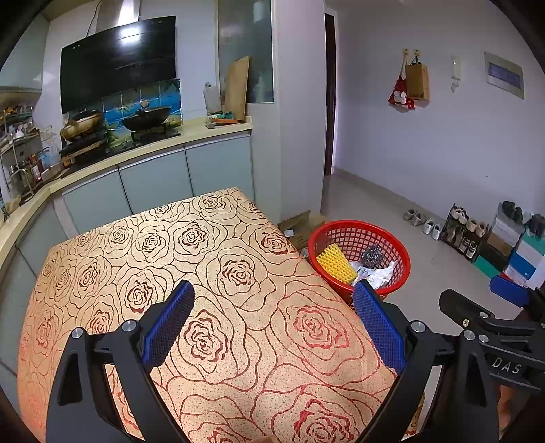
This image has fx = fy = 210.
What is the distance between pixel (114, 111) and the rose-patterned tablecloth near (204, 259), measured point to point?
143.8 centimetres.
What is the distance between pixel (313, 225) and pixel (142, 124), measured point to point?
115.4 centimetres.
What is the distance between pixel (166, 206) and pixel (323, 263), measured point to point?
42.8 centimetres.
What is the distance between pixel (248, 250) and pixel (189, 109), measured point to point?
142.1 centimetres.
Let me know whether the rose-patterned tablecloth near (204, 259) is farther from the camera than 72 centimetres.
No.
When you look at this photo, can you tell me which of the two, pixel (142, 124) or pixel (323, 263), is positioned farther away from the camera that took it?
Pixel (142, 124).
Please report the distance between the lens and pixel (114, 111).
98.2 centimetres.
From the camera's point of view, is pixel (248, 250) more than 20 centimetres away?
Yes.
